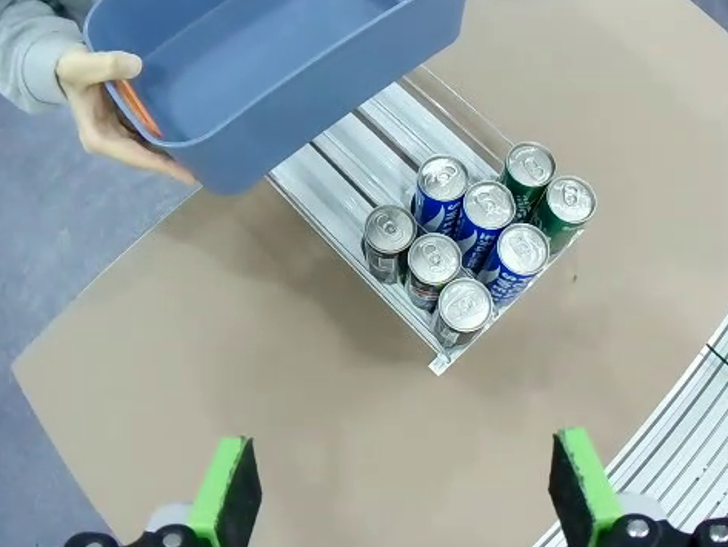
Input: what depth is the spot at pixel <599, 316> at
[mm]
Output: 628 millimeters.
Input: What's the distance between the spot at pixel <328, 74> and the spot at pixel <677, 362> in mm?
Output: 532 millimeters.
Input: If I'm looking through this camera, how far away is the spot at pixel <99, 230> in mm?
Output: 1665 millimeters.
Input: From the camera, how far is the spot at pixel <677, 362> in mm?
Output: 607 millimeters.
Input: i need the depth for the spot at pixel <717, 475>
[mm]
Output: 683 millimeters.
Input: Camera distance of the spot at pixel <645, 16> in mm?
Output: 760 millimeters.
